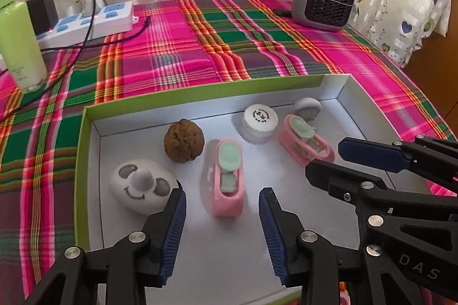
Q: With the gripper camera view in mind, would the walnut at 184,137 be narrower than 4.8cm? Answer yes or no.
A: yes
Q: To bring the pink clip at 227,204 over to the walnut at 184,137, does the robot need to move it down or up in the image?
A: up
